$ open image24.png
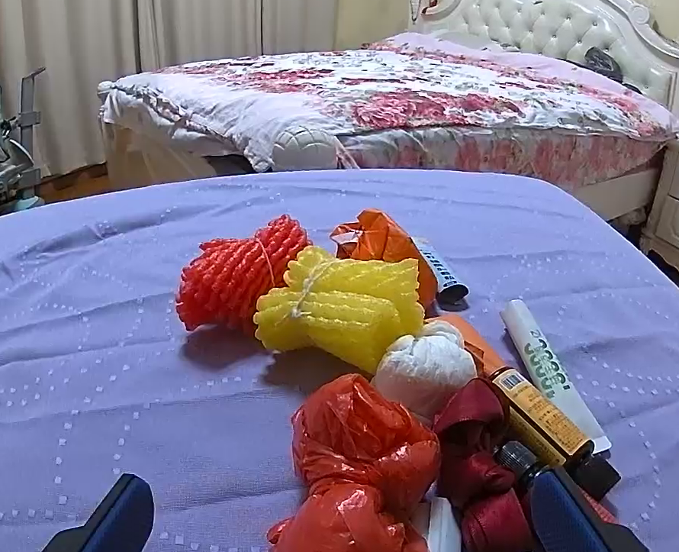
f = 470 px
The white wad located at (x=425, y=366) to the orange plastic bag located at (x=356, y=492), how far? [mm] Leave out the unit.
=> 64
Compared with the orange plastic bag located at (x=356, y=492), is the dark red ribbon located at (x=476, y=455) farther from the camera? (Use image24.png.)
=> Yes.
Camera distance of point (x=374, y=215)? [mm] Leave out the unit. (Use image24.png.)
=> 265
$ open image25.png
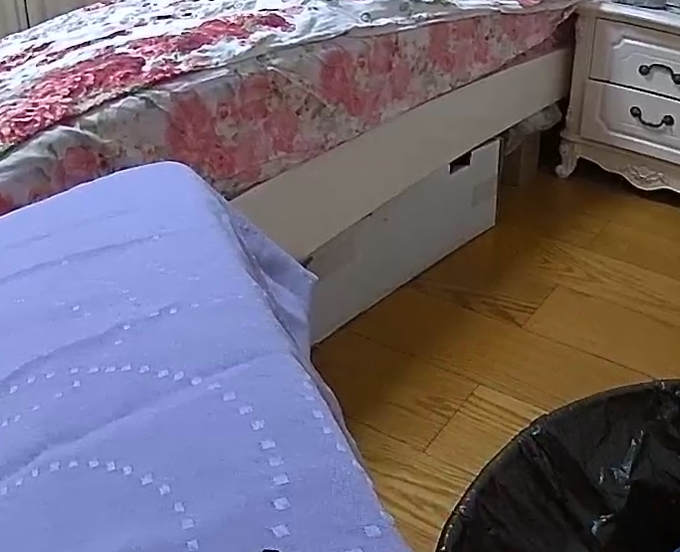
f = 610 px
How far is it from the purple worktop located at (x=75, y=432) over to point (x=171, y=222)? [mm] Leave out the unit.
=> 140
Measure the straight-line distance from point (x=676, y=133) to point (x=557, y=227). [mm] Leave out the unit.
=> 436
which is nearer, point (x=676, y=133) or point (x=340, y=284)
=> point (x=340, y=284)
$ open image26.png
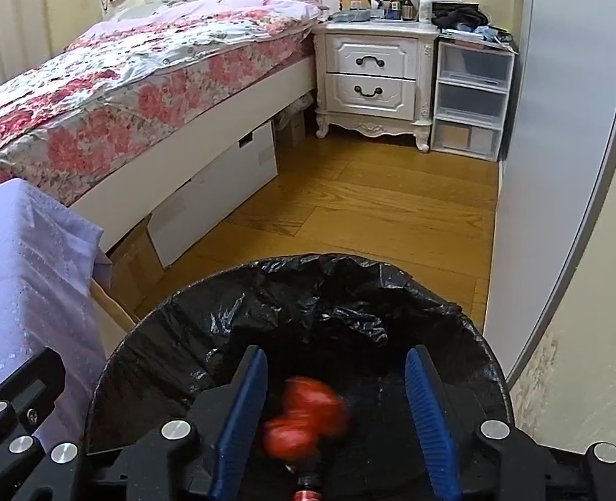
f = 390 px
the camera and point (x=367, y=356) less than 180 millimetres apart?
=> No.
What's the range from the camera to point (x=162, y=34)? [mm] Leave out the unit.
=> 1272
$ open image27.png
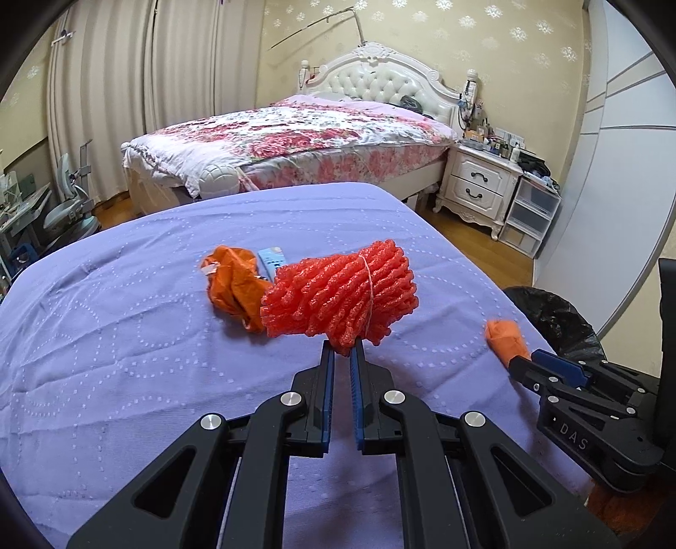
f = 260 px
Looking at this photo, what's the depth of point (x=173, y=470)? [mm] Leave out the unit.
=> 42
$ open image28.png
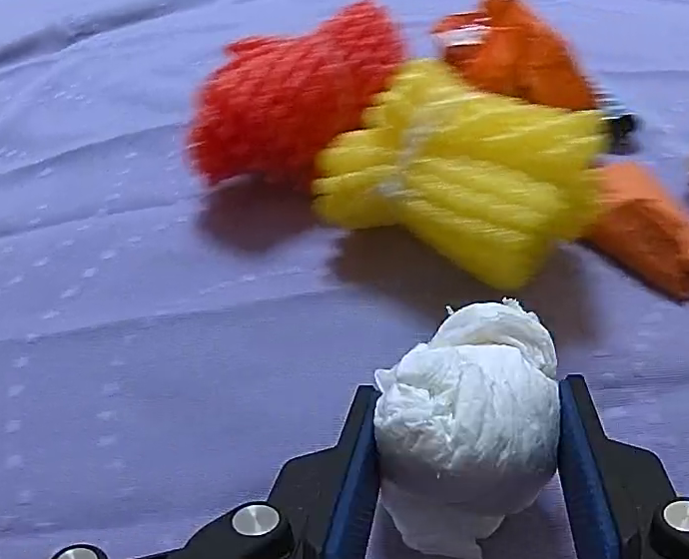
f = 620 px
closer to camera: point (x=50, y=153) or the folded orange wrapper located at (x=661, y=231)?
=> folded orange wrapper located at (x=661, y=231)
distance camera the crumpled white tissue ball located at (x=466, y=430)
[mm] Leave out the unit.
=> 98
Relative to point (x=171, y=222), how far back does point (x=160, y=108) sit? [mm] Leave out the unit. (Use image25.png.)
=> 403
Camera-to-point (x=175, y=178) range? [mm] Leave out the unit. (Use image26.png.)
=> 1060
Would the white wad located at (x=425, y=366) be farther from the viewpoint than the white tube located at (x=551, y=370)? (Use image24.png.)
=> No.
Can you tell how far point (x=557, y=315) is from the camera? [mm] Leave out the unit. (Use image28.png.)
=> 162
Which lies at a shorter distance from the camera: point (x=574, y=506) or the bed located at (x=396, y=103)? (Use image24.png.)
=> point (x=574, y=506)
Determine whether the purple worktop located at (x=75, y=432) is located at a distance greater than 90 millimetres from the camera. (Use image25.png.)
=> Yes.
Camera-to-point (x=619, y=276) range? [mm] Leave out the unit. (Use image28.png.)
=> 171
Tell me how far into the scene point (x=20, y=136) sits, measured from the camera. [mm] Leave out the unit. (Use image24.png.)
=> 1804
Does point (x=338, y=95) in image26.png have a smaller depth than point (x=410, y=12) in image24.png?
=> Yes.
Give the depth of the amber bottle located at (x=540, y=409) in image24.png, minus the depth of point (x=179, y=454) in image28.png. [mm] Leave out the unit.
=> 29
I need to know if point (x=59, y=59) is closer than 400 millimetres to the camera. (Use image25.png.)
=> No.
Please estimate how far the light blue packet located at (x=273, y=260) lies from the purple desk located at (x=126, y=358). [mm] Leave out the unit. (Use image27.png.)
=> 162
